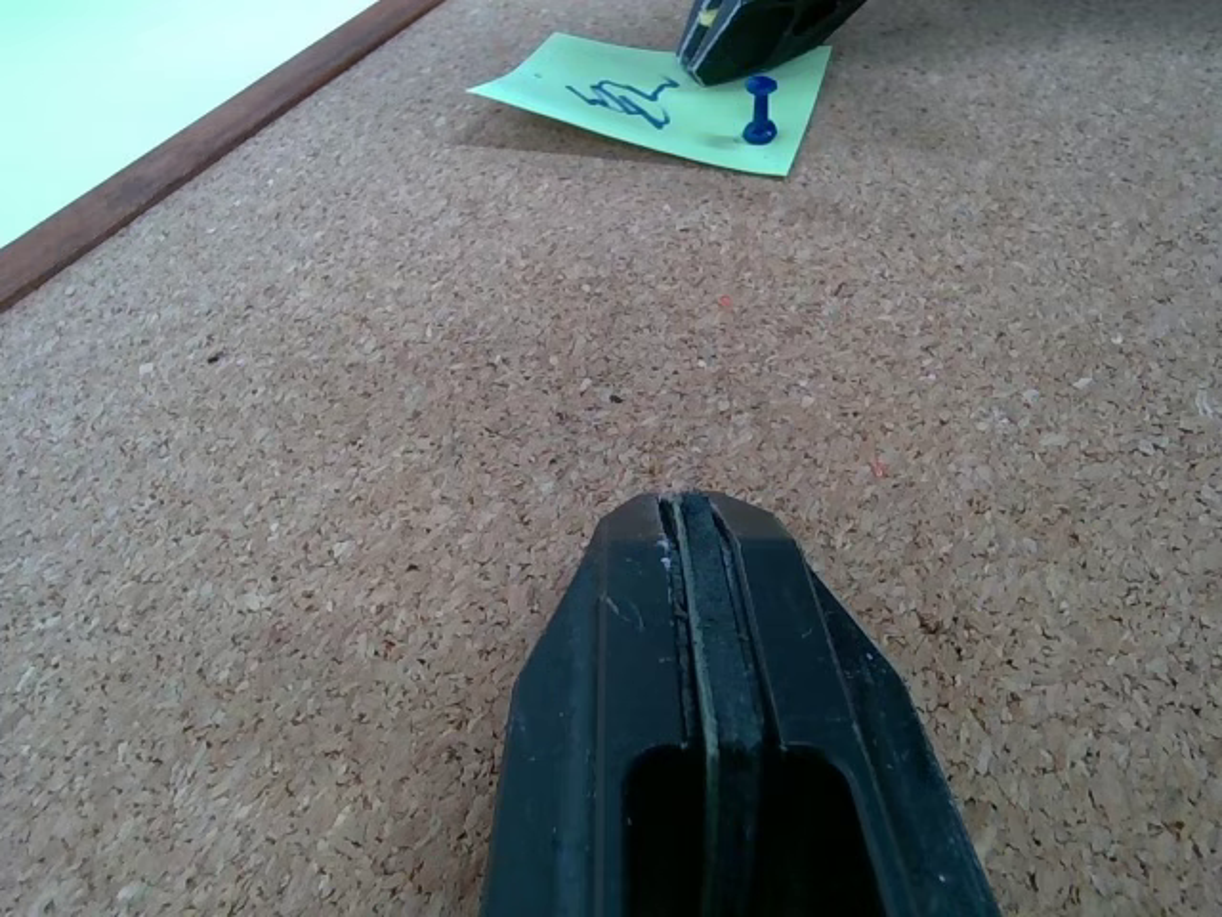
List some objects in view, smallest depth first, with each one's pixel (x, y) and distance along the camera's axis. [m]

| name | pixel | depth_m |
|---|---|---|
| blue push pin | [760, 130] | 0.168 |
| green sticky note | [642, 98] | 0.185 |

